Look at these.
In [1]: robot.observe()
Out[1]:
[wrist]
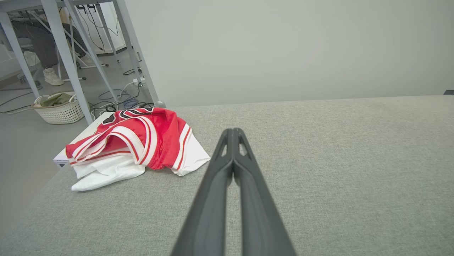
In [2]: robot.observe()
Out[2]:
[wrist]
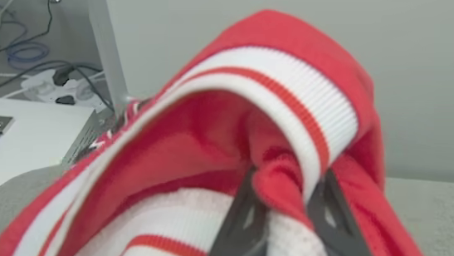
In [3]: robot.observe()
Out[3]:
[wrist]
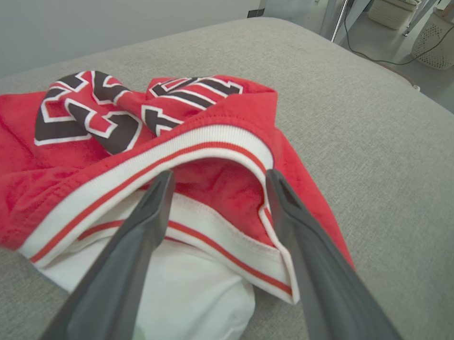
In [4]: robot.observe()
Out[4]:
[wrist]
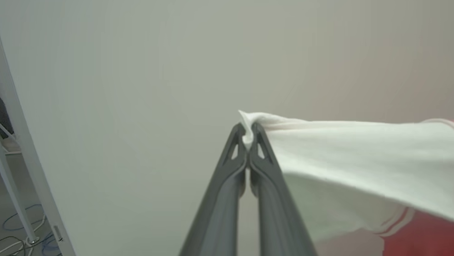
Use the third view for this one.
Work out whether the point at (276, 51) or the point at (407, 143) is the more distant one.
The point at (276, 51)
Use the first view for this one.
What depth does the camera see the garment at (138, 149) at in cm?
~27.8 cm
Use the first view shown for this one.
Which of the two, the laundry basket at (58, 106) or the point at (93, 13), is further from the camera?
The point at (93, 13)
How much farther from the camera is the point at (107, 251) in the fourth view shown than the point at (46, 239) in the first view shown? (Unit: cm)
17.4 cm
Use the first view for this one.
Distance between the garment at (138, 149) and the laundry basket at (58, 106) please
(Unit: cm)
~119.5 cm
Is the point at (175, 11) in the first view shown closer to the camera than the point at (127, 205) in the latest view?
No
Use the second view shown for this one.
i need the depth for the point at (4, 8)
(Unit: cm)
~135.9 cm
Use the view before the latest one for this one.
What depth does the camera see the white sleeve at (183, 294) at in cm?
~11.2 cm
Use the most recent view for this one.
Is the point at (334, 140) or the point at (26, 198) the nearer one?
The point at (334, 140)
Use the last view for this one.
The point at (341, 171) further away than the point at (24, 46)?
No
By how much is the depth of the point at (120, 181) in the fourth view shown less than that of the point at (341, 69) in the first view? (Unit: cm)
24.2 cm
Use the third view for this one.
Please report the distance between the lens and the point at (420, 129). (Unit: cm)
~31.8 cm
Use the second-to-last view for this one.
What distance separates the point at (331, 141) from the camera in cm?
~25.2 cm
